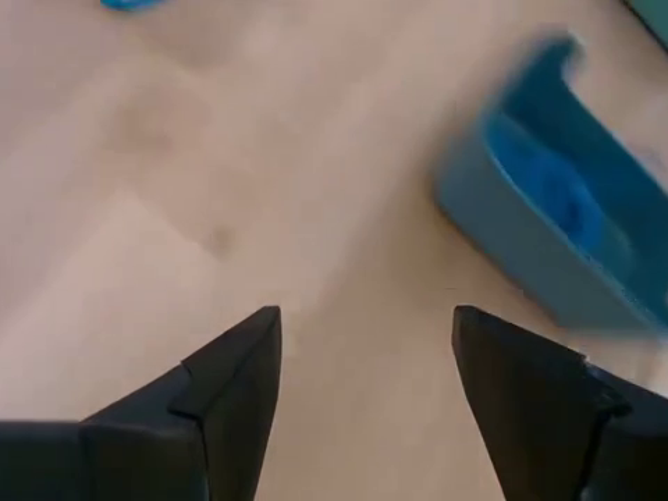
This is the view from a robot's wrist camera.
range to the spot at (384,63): 10.1 inches
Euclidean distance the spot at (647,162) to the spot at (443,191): 7.6 inches
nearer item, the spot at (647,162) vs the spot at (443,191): the spot at (443,191)
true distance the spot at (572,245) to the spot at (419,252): 2.8 inches
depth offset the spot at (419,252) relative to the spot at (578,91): -3.0 inches
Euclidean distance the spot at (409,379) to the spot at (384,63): 6.8 inches
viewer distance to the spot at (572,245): 7.5 inches
